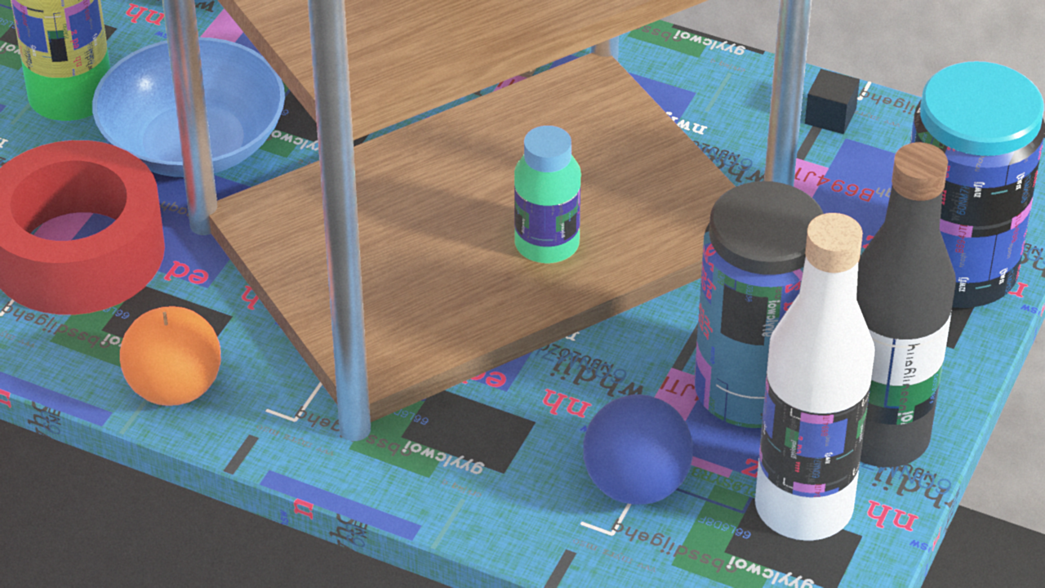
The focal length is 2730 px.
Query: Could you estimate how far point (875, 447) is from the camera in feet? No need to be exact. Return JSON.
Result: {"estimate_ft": 5}
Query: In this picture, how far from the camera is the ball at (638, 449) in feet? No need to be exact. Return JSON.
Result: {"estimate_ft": 5}
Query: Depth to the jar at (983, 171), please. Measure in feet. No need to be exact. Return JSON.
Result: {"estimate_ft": 6}
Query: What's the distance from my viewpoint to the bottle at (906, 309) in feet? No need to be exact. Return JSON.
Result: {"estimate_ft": 5}
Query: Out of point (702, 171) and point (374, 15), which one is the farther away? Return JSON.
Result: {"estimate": "point (702, 171)"}
